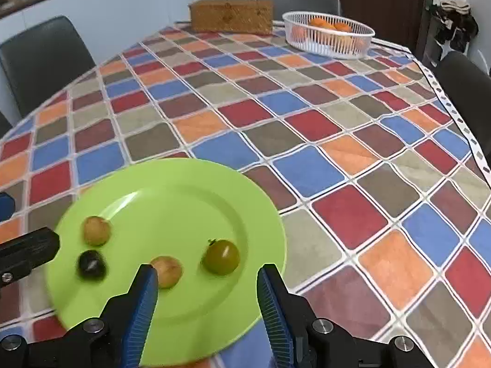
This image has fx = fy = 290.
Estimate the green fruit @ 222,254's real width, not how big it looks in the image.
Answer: 1.1 inches
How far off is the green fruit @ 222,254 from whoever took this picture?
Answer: 8.9 inches
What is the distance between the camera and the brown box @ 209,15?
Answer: 29.9 inches
